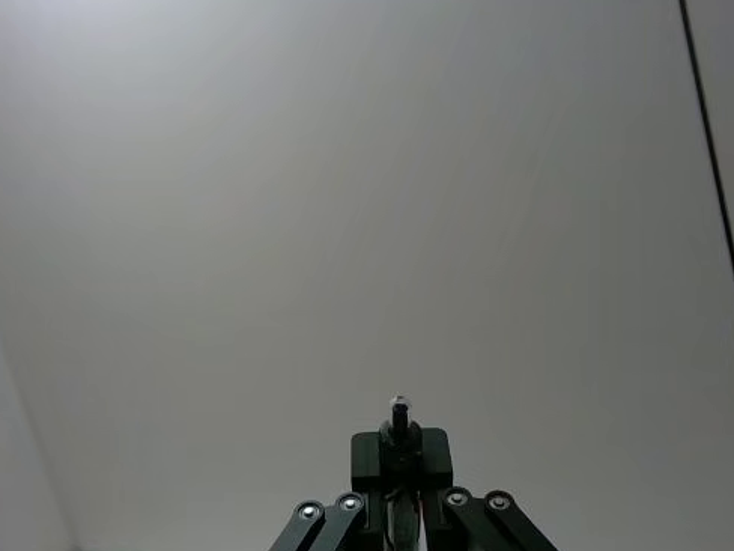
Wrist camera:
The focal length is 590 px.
> From where this photo was taken, how far away is pixel (x=229, y=480)?
About 74.4 centimeters
> Could you check which is nearer to the camera, pixel (x=516, y=91) or pixel (x=161, y=294)?
Pixel (x=516, y=91)
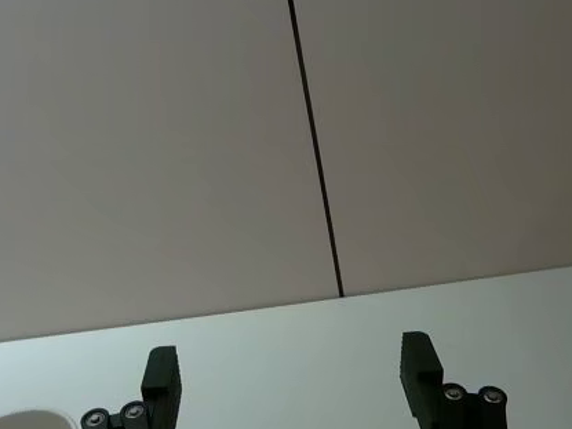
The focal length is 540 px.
> From where this photo was taken, how far away is pixel (x=66, y=240)?
About 52.7 centimeters
